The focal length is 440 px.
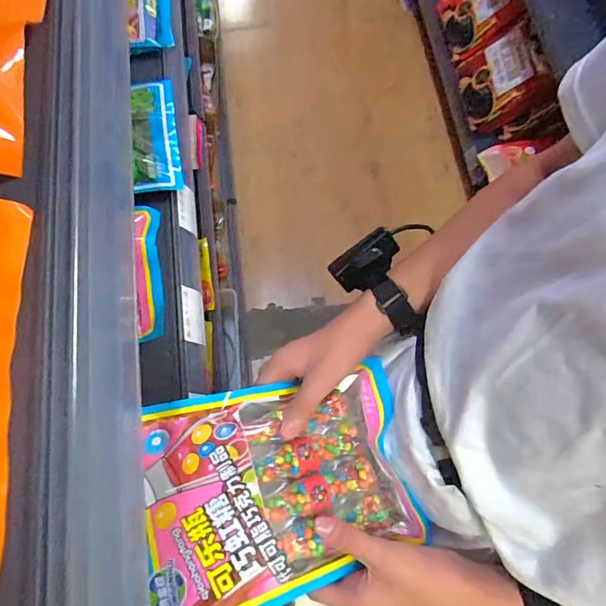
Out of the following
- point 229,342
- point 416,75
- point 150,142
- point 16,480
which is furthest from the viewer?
point 416,75

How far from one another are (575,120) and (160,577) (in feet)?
1.479

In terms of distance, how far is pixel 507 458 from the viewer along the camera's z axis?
0.317m

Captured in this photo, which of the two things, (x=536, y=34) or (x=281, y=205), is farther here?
(x=281, y=205)

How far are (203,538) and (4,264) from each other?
0.279 meters

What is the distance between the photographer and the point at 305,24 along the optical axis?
160.2 cm

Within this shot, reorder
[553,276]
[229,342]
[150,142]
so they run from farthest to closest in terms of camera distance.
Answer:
[229,342], [150,142], [553,276]

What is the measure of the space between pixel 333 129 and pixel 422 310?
5.128 ft

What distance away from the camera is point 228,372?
3.869ft

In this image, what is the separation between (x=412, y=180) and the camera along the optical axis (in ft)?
6.359

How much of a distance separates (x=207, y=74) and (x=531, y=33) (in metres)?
1.016

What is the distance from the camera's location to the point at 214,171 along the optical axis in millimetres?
1466

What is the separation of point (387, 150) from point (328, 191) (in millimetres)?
283

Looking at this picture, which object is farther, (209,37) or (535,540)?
(209,37)

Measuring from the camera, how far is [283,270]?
2017mm

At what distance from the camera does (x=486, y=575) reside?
1.144 ft

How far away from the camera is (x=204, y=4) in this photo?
5.208 feet

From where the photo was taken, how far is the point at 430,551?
356 millimetres

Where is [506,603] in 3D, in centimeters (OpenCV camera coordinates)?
(14.7, 22.0, 33.5)

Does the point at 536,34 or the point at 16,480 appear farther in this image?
the point at 536,34

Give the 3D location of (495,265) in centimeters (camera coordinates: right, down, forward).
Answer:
(13.8, -2.7, 33.9)

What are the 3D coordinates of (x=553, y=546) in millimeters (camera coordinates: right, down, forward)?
(168, 166, 315)

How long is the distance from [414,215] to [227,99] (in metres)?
0.944
